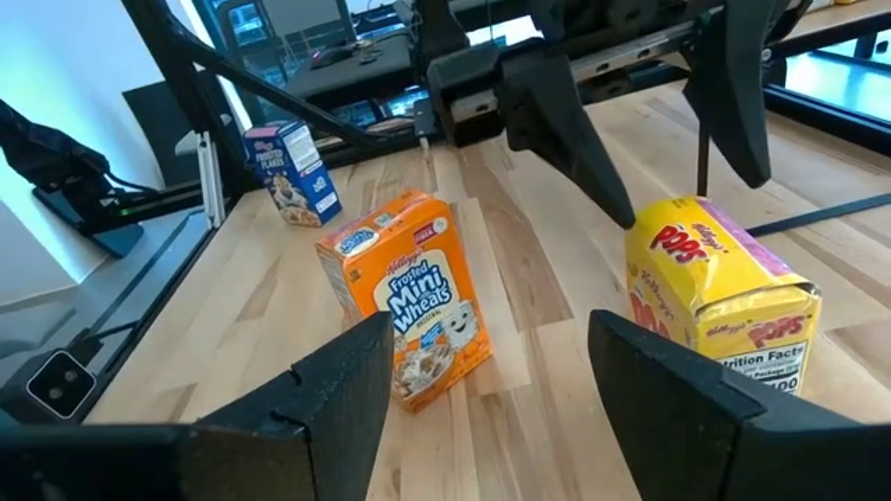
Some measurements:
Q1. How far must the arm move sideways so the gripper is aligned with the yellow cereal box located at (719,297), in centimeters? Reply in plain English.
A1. With respect to the gripper tips, the lateral displacement of the yellow cereal box located at (719,297) is 7.9 cm right.

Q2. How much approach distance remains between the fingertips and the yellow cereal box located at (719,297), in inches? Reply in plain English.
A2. The fingertips would draw level with the yellow cereal box located at (719,297) after a forward move of 1.7 in.

